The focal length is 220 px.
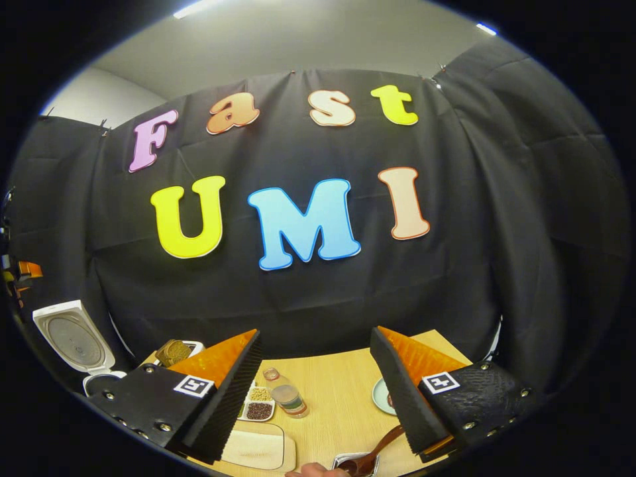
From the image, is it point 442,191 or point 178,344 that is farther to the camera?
point 442,191

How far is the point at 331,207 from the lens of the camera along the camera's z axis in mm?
716

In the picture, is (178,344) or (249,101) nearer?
(178,344)

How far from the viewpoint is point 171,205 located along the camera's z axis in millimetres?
657

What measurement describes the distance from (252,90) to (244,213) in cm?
65.9

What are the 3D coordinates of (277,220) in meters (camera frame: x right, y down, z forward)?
(-0.132, -0.066, 0.699)

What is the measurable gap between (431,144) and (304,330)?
989 millimetres

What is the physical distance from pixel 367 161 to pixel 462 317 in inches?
32.77

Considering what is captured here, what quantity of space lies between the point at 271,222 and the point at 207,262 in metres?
0.278

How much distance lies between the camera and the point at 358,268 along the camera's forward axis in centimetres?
71.5

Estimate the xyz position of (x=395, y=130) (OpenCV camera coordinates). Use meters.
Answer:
(0.323, -0.511, 0.751)

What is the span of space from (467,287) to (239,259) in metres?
0.897

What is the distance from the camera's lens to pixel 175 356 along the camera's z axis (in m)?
0.381

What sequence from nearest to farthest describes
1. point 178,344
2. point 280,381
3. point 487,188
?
point 280,381
point 178,344
point 487,188

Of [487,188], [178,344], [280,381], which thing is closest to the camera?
[280,381]

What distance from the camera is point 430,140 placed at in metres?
0.745

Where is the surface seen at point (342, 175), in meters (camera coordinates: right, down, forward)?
(0.086, -0.254, 0.727)

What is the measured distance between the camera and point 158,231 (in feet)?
2.121

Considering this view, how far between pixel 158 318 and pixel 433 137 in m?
1.467

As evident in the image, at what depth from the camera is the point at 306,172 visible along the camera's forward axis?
71.7 cm

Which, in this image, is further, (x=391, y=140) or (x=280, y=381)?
(x=391, y=140)

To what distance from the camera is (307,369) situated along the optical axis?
55.1cm

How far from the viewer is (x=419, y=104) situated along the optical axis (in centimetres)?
75.4
